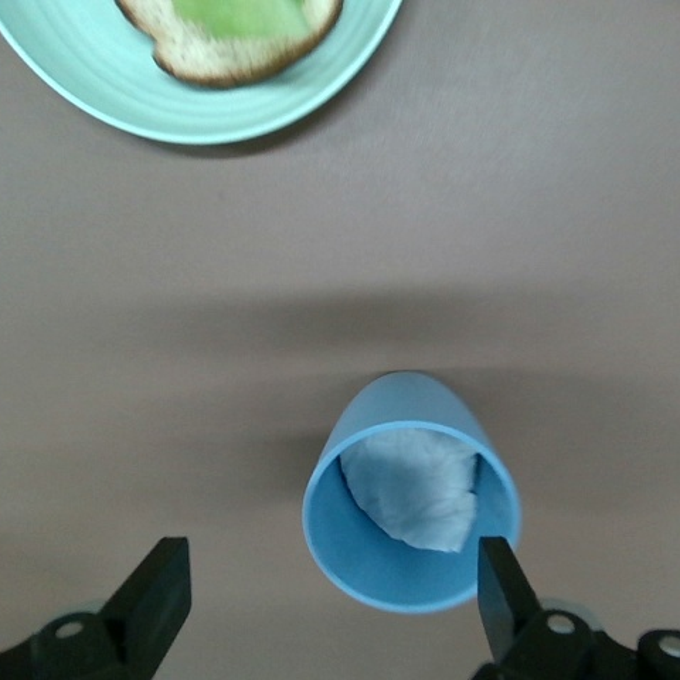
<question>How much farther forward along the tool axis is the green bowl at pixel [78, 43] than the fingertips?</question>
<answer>Approx. 10.0 centimeters.</answer>
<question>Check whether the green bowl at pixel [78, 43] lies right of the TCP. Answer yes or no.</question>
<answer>no</answer>
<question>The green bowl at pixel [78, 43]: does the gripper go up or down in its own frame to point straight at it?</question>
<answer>The gripper should go up.</answer>
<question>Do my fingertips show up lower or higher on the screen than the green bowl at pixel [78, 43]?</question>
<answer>In the camera image, the fingertips appear lower than the green bowl at pixel [78, 43].</answer>
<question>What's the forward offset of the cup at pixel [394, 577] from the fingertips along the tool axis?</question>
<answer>5.6 centimeters more.</answer>
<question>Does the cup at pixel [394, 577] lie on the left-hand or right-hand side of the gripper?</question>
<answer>Should be right.</answer>
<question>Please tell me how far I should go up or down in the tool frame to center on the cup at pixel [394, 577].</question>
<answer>You'd move 3.7 centimeters down.</answer>
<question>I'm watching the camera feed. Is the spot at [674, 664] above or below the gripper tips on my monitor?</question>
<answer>The spot at [674, 664] appears below the gripper tips in the 2D image.</answer>
